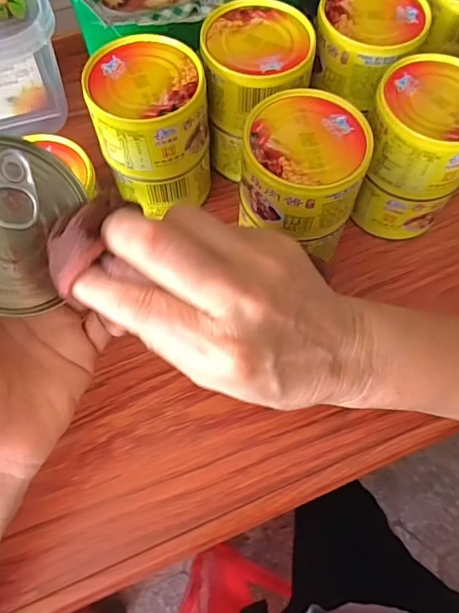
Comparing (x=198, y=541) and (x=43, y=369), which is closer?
(x=43, y=369)

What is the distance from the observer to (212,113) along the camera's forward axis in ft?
1.070

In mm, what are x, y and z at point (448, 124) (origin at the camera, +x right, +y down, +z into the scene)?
(127, -105, 276)

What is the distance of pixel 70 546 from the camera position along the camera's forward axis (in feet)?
0.867

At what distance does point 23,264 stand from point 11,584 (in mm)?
177

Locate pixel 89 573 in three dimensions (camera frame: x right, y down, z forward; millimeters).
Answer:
(-77, 147, 264)

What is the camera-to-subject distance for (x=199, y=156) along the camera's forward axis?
316 mm

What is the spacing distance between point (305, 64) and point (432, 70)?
0.077 m

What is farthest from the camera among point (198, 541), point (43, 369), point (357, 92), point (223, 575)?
point (223, 575)

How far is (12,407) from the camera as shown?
0.689 feet

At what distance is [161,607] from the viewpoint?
3.111ft

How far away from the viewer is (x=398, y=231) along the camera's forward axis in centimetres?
34.3

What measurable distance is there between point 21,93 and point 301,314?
29.3cm

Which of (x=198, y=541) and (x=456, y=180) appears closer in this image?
(x=198, y=541)

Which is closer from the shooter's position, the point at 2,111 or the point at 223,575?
the point at 2,111

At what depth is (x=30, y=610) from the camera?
0.866 feet

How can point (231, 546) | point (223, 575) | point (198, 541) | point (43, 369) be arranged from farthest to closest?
point (231, 546) > point (223, 575) > point (198, 541) > point (43, 369)

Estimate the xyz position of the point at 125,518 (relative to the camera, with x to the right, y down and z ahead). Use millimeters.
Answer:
(-59, 120, 270)

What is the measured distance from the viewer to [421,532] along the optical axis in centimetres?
101.6

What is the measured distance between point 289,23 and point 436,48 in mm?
119

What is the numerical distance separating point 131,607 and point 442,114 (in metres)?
1.023

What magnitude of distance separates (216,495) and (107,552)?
6.7cm

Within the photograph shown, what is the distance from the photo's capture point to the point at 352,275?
337 millimetres
